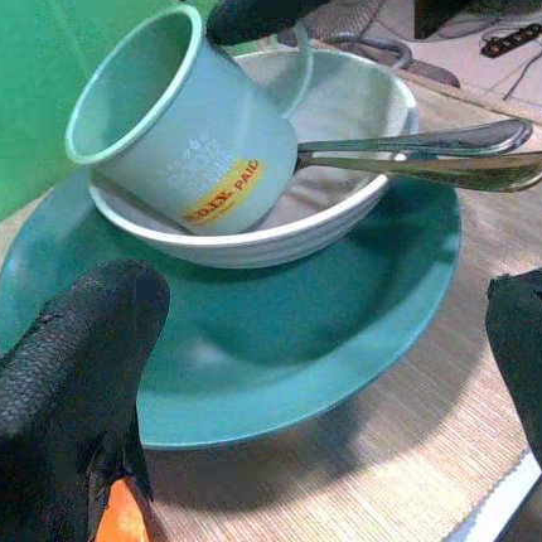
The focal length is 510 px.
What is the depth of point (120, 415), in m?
0.080
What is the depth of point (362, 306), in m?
0.216
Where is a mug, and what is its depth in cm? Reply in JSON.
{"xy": [172, 122], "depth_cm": 18.6}
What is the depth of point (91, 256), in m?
0.263
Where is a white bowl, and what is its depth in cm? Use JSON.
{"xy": [357, 100], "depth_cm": 25.8}
